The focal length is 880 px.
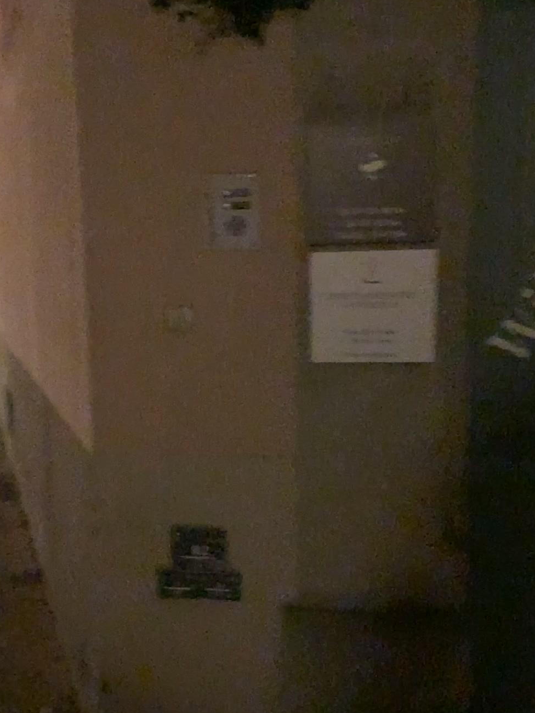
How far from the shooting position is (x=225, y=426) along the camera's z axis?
226cm

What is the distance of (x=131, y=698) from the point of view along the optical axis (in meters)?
2.37

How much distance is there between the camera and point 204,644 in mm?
2333

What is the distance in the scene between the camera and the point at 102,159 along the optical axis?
221cm

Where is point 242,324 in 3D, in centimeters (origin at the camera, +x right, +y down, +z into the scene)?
(-6, -8, 223)

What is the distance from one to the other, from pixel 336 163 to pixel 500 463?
0.91 metres

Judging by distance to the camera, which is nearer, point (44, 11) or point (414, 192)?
point (414, 192)

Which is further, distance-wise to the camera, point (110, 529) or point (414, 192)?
point (110, 529)

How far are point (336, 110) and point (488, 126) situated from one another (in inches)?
16.7

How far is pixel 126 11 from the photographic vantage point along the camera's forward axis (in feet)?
7.06

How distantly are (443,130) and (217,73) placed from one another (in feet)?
1.85

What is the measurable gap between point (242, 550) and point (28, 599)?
66.0 inches

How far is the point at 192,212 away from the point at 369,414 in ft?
2.20

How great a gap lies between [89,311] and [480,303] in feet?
3.32

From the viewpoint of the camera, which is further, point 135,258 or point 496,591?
point 496,591

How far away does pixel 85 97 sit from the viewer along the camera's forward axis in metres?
2.18

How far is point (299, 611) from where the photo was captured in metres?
2.25

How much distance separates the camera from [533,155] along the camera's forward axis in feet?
7.48

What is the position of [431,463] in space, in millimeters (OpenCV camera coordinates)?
(414, 272, 2226)

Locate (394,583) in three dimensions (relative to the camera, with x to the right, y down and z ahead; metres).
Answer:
(0.33, 0.58, 2.24)

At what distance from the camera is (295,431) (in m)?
2.23
